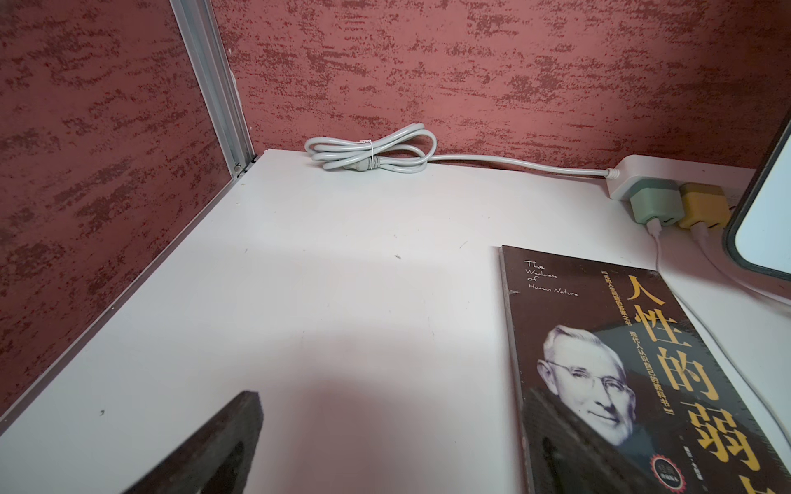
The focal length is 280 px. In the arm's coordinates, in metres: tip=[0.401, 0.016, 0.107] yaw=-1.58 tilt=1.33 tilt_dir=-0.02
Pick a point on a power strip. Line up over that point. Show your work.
Power strip: at (638, 167)
Where the gripper would land: (383, 476)
Gap right in the image ≈ 0.304 m
Gap up in the image ≈ 0.277 m
Image right, in the arm's axes = (cos(yaw), sin(yaw)) = (cos(-1.58), sin(-1.58)) = (-0.009, -1.000)
Image up, in the arm's axes = (-sin(yaw), cos(yaw)) = (1.000, -0.009)
Move = gap right × image right + gap up × image up = 0.304 × (-0.009, -1.000) + 0.277 × (1.000, -0.009) = (0.274, -0.306) m
Target = tip + move = (0.401, 0.016) + (0.274, -0.306) = (0.675, -0.290) m
Length of the move = √(0.274² + (-0.306)²) = 0.411 m
Lined up already (within 0.02 m)? 0.411 ≥ 0.02, so no
